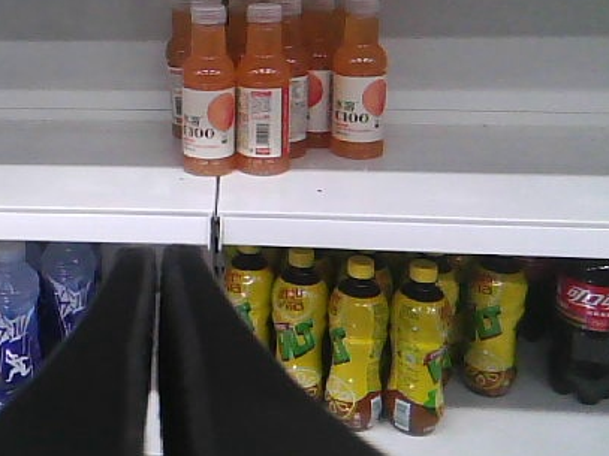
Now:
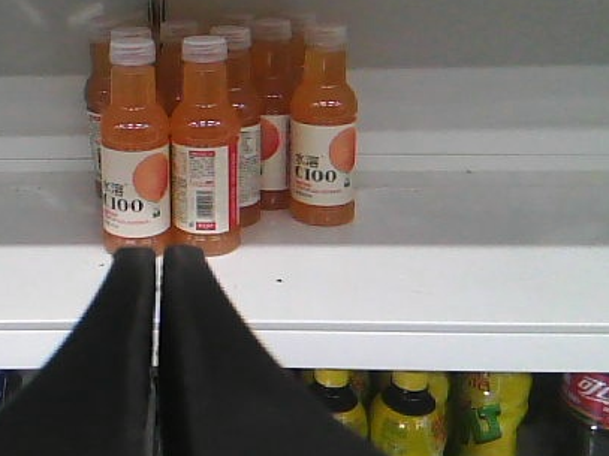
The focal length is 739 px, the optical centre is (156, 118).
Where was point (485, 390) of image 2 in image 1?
[488, 294]
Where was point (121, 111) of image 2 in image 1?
[199, 60]
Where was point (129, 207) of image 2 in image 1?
[203, 134]
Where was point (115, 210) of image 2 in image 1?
[193, 137]
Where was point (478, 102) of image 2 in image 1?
[493, 67]
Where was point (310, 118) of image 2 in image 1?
[348, 72]
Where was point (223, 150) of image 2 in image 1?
[278, 91]
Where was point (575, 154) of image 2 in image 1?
[577, 112]
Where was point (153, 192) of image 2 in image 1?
[222, 123]
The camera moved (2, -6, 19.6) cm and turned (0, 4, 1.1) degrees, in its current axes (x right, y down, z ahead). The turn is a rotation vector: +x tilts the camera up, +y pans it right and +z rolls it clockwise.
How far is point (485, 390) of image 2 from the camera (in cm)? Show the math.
Match in image 1: (488, 294)
Lens distortion: small
With the camera's turn undone = (488, 294) rotated by (0, -4, -1.1) degrees = (431, 283)
Disparity in y = 283 − 390 = -107 px
Pixels from centre = 283 − 118 = 165 px
Depth = (focal length × move down − pixels from centre × move ahead) ÷ disparity = (739 × (-6) − 165 × 19.6) ÷ (-107) = (-4434 − 3234) ÷ (-107) = -7668 ÷ (-107) = 71.7 cm
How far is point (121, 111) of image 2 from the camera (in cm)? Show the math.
Match in image 1: (199, 60)
Lens distortion: small
With the camera's turn undone = (199, 60) rotated by (0, -4, -1.1) degrees = (146, 60)
Disparity in y = 60 − 111 = -51 px
Pixels from centre = 60 − 118 = -58 px
Depth = (focal length × move down − pixels from centre × move ahead) ÷ disparity = (739 × (-6) − (-58) × 19.6) ÷ (-51) = (-4434 − (-1136.8)) ÷ (-51) = -3297.2 ÷ (-51) = 64.7 cm
